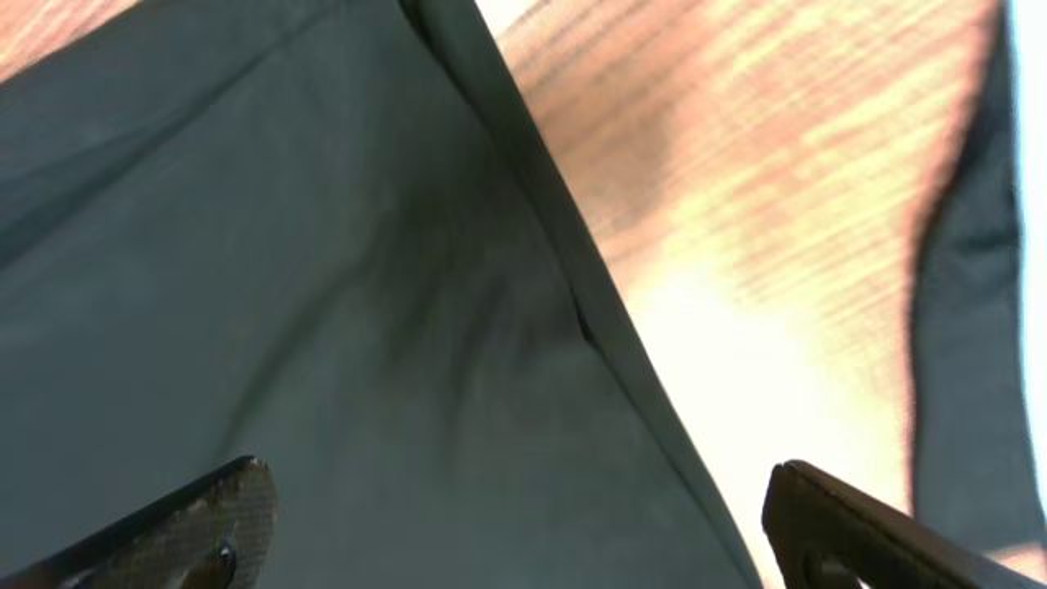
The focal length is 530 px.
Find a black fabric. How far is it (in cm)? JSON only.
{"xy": [975, 501], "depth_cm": 25.7}
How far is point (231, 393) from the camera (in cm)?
23.3
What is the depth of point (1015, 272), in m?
0.206
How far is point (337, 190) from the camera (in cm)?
19.5
